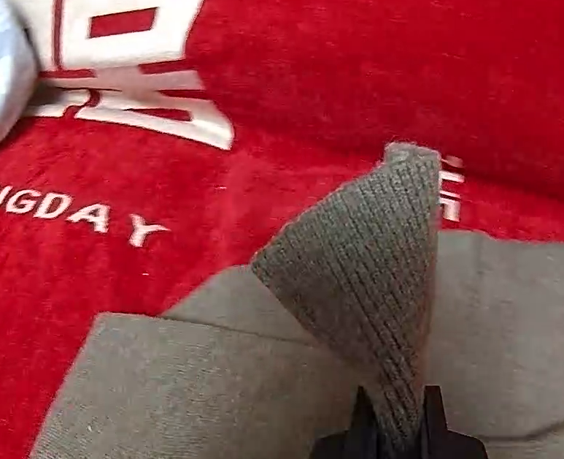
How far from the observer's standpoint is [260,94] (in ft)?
1.002

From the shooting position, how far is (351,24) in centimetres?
24.0

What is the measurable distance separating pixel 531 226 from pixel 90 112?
39.8 cm

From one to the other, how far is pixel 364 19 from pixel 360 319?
192 mm

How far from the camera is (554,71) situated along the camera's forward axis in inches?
7.75

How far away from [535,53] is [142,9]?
0.930 feet

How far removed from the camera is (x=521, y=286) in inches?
8.30

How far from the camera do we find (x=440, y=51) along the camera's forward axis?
222 millimetres

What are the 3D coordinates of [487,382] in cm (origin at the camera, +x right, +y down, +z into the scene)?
(8.7, 6.6, 17.2)

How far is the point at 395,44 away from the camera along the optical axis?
0.232m

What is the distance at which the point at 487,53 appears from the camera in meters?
0.211

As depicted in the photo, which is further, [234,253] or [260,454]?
[234,253]

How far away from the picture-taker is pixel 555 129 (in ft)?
0.700

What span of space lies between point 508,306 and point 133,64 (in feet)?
1.048

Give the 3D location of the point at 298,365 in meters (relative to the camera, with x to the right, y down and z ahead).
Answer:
(0.005, 0.050, 0.163)

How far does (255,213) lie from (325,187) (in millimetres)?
56

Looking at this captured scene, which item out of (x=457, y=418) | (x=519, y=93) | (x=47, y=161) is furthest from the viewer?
(x=47, y=161)

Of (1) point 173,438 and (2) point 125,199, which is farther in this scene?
(2) point 125,199

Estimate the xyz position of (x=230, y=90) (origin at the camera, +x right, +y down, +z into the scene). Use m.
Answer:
(-0.040, -0.100, 0.316)

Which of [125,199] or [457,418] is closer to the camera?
[457,418]

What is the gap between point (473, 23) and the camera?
0.682 feet

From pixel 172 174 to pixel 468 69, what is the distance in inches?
9.10

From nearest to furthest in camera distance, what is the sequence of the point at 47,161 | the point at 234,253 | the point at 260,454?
the point at 260,454
the point at 234,253
the point at 47,161
